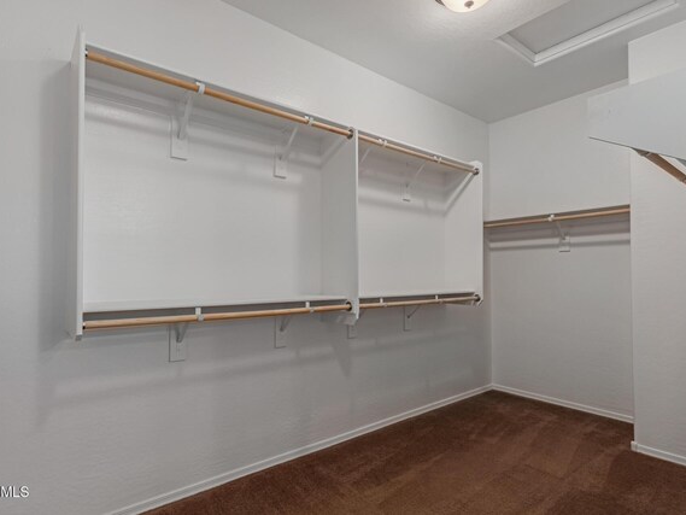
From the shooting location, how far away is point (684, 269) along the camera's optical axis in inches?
99.4

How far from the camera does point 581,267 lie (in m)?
3.40

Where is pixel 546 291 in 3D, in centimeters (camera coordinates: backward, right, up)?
(-361, 182, -30)

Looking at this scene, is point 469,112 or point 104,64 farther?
point 469,112

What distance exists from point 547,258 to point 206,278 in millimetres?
2977

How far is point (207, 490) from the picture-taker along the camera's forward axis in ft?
6.67

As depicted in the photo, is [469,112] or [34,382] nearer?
[34,382]

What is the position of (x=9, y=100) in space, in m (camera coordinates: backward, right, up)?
(-1.58, -1.38, 0.65)

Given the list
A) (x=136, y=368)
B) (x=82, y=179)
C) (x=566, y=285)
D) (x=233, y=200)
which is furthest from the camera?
(x=566, y=285)

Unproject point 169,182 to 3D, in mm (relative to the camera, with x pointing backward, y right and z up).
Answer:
(-1987, -888, 381)

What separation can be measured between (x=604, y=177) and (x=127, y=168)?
345 cm

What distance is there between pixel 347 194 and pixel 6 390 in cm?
185

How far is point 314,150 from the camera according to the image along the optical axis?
102 inches

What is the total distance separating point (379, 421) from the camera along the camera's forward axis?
2900mm

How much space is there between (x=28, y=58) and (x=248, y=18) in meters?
1.16

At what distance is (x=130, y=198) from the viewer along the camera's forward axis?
1.87 metres

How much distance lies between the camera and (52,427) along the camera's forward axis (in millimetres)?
1627

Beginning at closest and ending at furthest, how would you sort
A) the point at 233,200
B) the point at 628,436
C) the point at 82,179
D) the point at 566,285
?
the point at 82,179 → the point at 233,200 → the point at 628,436 → the point at 566,285

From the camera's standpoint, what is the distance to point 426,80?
314 cm

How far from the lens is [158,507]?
1.88 metres

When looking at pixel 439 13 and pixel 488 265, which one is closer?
pixel 439 13

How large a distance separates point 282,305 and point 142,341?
71 cm

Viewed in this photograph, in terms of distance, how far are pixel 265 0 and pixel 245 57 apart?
0.31 meters
